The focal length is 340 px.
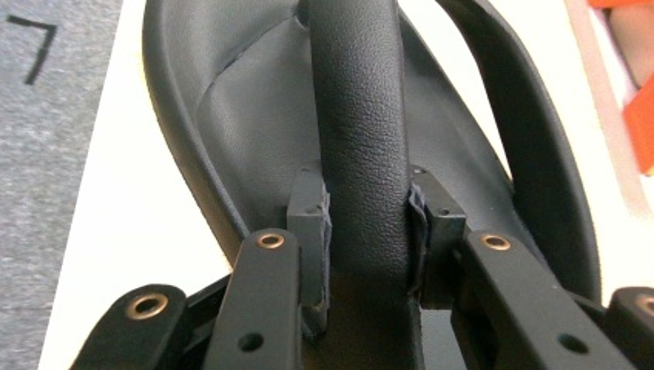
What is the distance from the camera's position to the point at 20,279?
60.7 cm

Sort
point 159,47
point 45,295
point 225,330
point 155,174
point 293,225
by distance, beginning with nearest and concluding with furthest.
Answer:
point 225,330 → point 293,225 → point 159,47 → point 155,174 → point 45,295

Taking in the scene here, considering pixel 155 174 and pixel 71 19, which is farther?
pixel 71 19

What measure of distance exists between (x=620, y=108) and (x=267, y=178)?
20.2 cm

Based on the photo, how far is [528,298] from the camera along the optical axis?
55mm

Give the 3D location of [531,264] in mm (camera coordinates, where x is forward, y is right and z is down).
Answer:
(64, 39, 15)

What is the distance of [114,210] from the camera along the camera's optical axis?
11.6 cm

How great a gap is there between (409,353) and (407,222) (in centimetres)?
3.4

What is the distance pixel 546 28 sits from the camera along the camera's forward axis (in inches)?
8.00

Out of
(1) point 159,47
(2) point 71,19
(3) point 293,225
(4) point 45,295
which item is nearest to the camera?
(3) point 293,225

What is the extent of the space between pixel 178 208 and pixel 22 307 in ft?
2.347

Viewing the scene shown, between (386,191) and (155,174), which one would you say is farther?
(155,174)

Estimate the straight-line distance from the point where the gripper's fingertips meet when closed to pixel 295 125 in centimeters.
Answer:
3.4

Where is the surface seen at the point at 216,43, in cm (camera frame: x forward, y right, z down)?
(11.5, -3.8, -4.9)

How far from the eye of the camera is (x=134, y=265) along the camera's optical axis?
0.113 m

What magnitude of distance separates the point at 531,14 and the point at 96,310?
0.264m

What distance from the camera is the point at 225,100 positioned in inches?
4.62

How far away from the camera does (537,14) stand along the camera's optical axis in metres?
0.204

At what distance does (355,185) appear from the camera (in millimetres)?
80

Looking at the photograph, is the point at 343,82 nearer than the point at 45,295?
Yes

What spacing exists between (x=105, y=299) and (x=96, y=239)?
0.066 feet

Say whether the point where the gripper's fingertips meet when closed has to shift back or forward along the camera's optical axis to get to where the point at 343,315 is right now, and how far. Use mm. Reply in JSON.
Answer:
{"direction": "back", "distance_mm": 29}

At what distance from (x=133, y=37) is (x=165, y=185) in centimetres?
6.6

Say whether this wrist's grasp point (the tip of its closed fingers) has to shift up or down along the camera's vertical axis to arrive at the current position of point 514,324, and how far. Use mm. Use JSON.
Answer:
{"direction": "down", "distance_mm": 20}

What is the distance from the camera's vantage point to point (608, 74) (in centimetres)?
19.2

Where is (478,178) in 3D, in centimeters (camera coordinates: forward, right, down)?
(15.1, 6.9, -0.3)

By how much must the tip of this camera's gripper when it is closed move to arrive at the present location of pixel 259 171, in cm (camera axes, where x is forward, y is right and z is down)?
(0.0, -3.2, -0.6)
